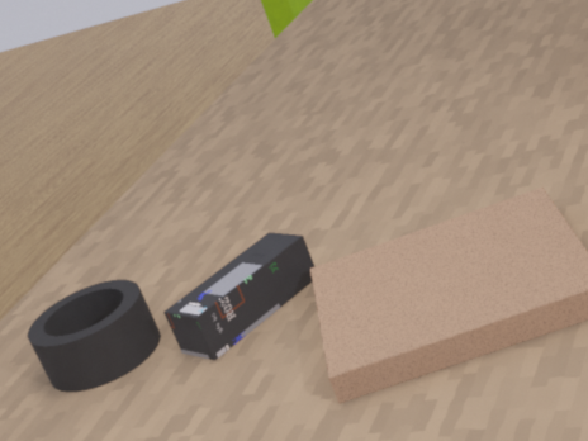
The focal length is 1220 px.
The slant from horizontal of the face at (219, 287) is 0 degrees.
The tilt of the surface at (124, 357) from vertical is 0 degrees.
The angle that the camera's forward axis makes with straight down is 68 degrees.
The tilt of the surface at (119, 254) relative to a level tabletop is 0 degrees.
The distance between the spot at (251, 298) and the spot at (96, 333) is 13.3 cm.
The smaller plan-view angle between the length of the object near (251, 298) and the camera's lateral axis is 46 degrees.
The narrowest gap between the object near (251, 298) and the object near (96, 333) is 3.5 cm.
